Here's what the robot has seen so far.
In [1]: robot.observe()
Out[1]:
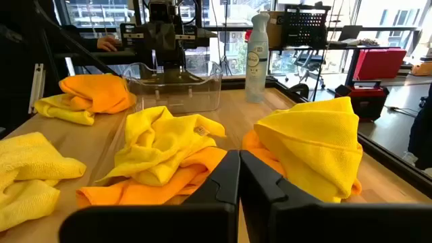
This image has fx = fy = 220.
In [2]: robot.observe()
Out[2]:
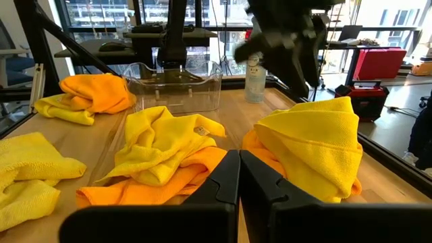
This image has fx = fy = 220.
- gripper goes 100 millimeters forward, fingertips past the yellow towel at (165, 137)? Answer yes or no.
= No.
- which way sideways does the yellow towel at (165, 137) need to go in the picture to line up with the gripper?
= right
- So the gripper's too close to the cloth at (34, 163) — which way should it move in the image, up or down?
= up
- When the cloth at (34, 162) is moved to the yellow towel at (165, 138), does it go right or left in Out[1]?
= right
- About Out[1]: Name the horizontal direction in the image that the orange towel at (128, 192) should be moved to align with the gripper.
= right
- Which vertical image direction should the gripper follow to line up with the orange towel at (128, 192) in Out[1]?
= down
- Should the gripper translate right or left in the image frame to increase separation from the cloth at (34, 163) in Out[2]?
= right
